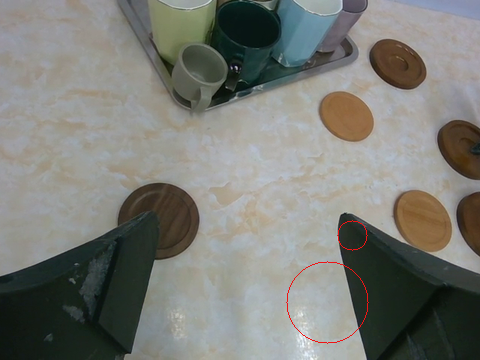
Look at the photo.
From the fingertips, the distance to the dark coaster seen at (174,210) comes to 10 inches.
